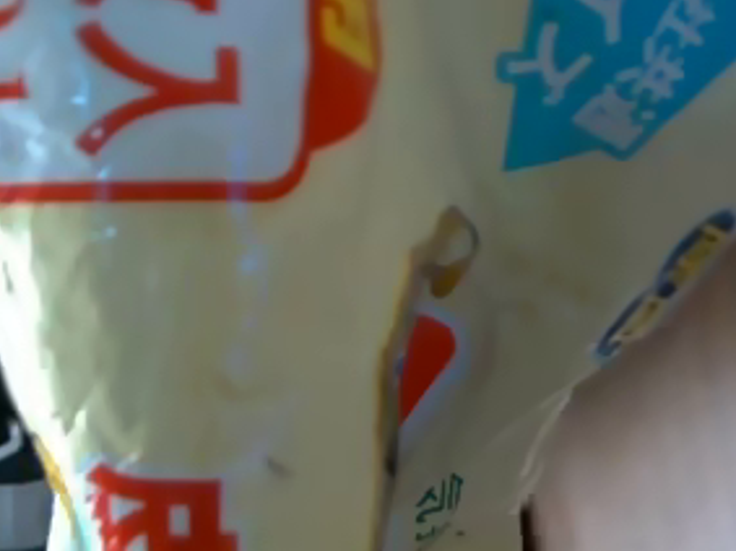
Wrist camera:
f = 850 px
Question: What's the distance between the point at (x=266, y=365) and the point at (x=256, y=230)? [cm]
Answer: 1

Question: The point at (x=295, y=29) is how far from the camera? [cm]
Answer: 6

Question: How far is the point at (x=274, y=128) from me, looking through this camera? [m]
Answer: 0.06

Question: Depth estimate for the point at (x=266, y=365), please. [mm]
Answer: 60

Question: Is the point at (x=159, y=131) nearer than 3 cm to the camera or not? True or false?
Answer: False.

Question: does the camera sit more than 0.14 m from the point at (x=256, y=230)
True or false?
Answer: False.

